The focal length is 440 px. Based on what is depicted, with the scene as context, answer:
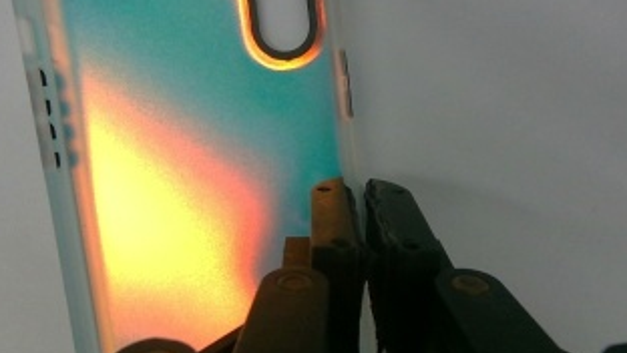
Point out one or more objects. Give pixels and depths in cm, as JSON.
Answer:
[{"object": "white worktop", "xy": [577, 99], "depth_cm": 10.7}, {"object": "phone case", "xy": [185, 149], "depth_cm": 11.1}]

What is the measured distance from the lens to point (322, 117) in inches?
4.30

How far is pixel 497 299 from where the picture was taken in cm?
6.3

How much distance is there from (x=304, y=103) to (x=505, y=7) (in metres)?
0.054

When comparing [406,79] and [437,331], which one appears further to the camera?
[406,79]

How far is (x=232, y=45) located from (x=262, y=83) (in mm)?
12

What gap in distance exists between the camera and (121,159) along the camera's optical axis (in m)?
0.112

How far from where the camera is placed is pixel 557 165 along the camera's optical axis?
0.357 ft

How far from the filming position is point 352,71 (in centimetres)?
10.8

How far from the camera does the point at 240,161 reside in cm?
11.1

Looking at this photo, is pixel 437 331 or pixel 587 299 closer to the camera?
pixel 437 331

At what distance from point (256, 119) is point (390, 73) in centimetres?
3.5

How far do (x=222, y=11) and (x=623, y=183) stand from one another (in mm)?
109

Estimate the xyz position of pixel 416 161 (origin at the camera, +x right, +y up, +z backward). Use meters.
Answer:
(0.026, 0.004, -0.110)

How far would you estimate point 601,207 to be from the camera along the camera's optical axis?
0.110 metres

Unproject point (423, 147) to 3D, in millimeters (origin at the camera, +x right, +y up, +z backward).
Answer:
(27, 7, -109)

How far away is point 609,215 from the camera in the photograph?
11.0 centimetres
